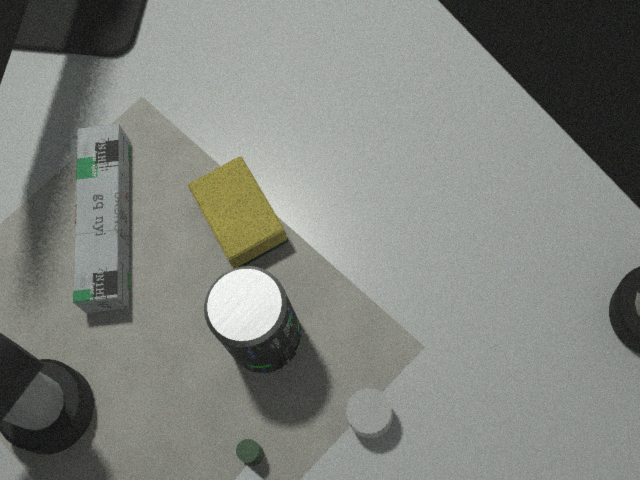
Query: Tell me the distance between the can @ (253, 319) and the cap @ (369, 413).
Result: I'd say 143 mm.
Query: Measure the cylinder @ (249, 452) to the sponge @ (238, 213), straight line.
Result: Somewhere around 237 mm.
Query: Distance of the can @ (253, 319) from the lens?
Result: The depth is 764 mm.
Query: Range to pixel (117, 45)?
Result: Around 1009 mm.
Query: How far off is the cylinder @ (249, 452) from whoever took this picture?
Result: Roughly 806 mm.
